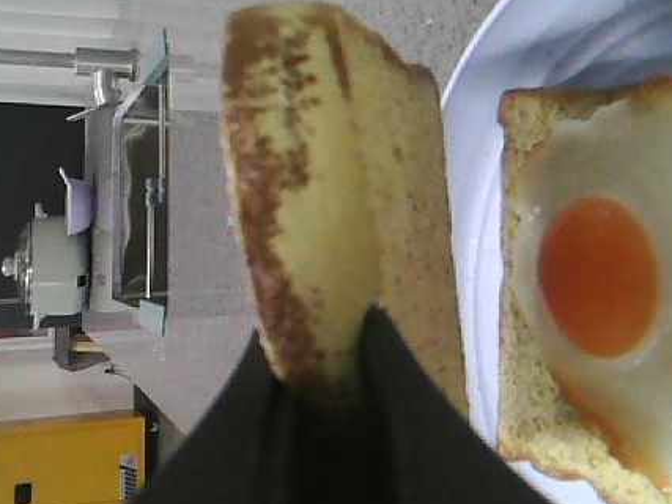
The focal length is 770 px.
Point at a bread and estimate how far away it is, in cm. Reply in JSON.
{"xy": [332, 123], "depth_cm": 10.7}
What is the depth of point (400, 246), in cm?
13.7
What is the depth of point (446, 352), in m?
0.16
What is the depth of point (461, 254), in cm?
28.6
